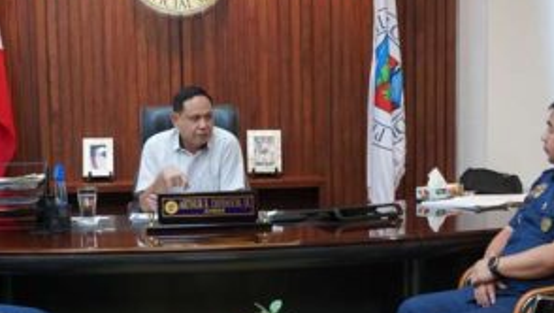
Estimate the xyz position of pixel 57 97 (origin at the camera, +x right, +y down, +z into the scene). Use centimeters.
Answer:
(-123, -33, 584)

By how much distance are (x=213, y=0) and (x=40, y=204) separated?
91.5 inches

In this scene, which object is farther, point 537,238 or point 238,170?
point 238,170

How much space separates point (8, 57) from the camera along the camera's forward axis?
5.78m

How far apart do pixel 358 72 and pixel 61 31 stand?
5.60 feet

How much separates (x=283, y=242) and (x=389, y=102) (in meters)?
2.42

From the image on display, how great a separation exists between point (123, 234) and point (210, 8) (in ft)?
7.87

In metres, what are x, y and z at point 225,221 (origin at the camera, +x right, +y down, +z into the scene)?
(-0.19, 0.24, 3.86)

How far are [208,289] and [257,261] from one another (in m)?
0.42

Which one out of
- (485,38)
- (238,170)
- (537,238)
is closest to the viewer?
(537,238)

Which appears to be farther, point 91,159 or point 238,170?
point 91,159

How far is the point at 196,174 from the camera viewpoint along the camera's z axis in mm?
4624

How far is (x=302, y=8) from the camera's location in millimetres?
6001

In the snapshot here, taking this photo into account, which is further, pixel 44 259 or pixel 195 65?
pixel 195 65

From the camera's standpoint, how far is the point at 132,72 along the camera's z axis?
589cm

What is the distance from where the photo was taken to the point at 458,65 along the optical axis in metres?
6.19

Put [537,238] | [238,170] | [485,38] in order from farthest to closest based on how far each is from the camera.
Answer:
[485,38] → [238,170] → [537,238]

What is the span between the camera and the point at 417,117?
6189 millimetres

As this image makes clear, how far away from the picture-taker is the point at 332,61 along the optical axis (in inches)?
238

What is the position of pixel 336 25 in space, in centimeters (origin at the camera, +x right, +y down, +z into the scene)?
(34, -75, 603)

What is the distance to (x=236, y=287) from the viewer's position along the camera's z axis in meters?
3.84

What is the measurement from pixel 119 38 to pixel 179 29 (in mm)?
341

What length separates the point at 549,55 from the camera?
566 cm
